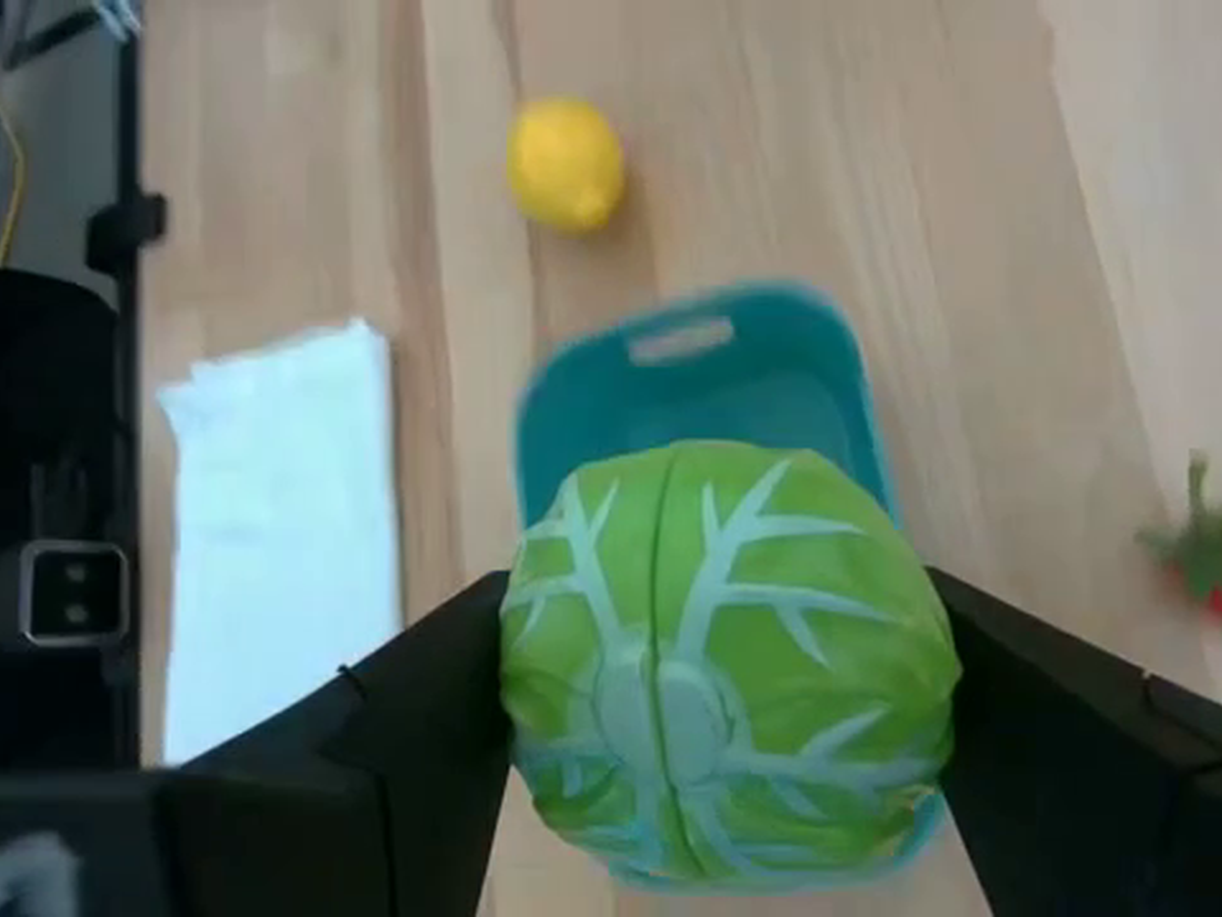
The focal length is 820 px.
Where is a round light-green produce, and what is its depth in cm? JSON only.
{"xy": [734, 661], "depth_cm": 7.2}
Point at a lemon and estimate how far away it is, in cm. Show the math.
Position in the image: (563, 141)
Endpoints: (565, 100), (565, 227)
Size in pixels = 227 - 100 = 127 px
Actual size ≈ 4.4 cm
Depth = focal length * actual size / size in pixels = 820 * 4.4 / 127 = 28.4 cm
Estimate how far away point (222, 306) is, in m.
0.39
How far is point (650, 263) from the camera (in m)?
0.31
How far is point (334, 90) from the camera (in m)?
0.38
